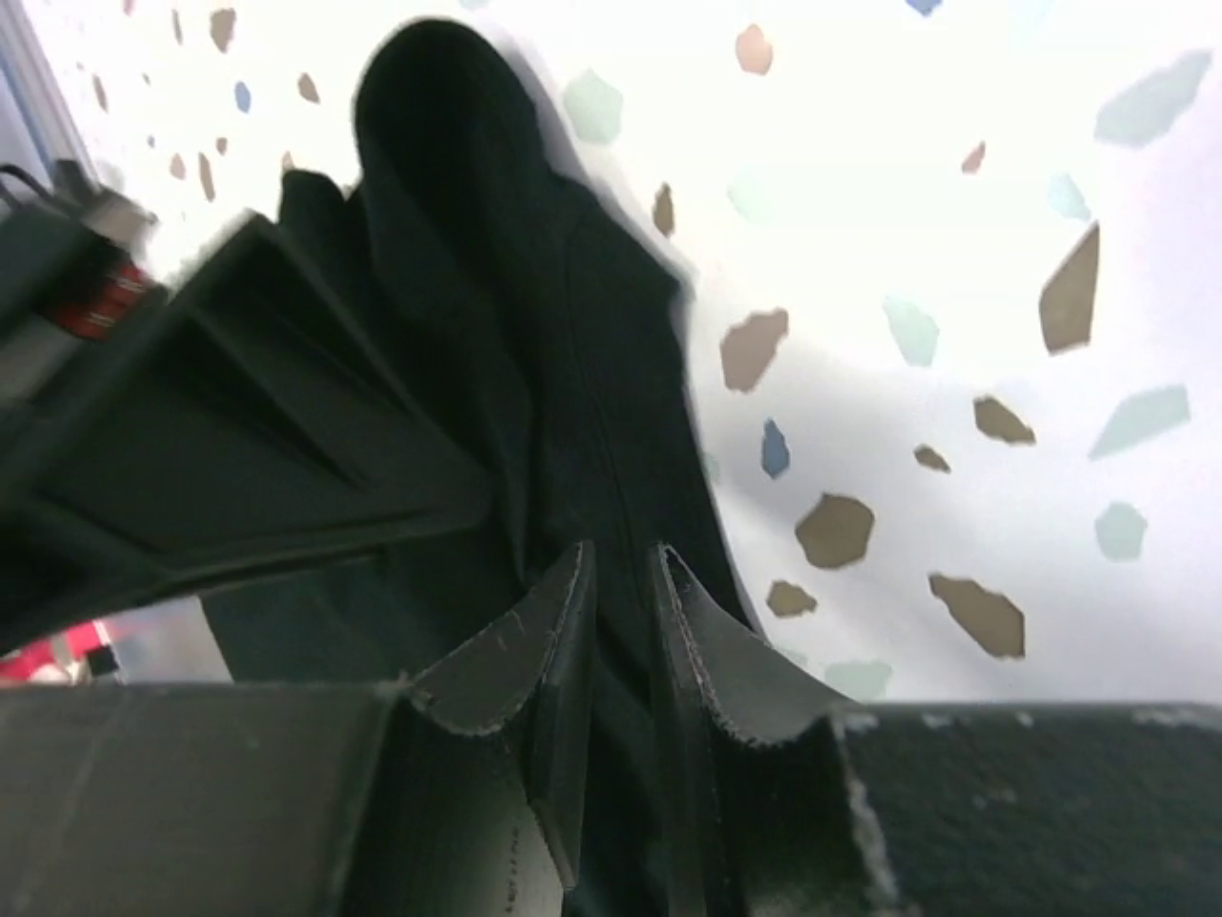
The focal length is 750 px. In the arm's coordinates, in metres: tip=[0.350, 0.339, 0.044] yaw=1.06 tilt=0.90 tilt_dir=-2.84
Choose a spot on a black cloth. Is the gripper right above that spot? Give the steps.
Black cloth: at (520, 310)
Spot straight below the gripper: (711, 519)
Error right in the picture ≈ -0.051 m
Error up in the picture ≈ 0.045 m
Picture right, in the arm's axes = (cos(yaw), sin(yaw)) = (cos(1.06), sin(1.06)) = (0.489, 0.872)
Picture up, in the arm's axes = (-sin(yaw), cos(yaw)) = (-0.872, 0.489)
Move = error right * picture right + error up * picture up = -0.051 * (0.489, 0.872) + 0.045 * (-0.872, 0.489) = (-0.064, -0.022) m
New position = tip + move = (0.350, 0.339) + (-0.064, -0.022) = (0.286, 0.317) m
Distance to move = sqrt((-0.064)^2 + (-0.022)^2) = 0.068 m
Lined up (within 0.02 m)? 0.068 >= 0.02, so no
